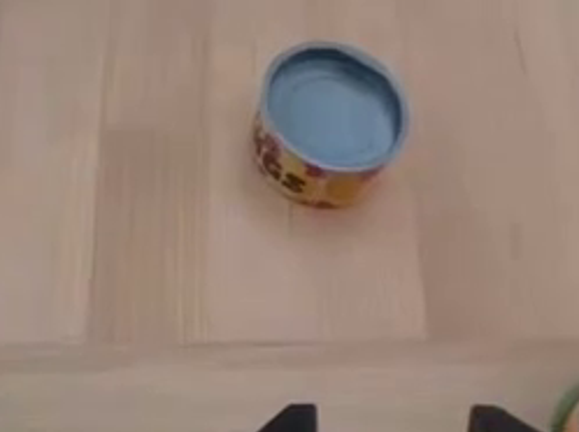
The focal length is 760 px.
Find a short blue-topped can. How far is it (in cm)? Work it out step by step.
Location: (331, 121)
Edges: (270, 177), (377, 63)
Size in the image = √((377 − 270)² + (177 − 63)²) = 156 px
Actual size ≈ 6.9 cm
Depth = focal length × actual size / size in the image = 760 × 6.9 / 156 = 33.6 cm
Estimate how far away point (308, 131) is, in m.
0.32
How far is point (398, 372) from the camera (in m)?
0.27
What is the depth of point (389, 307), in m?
0.33
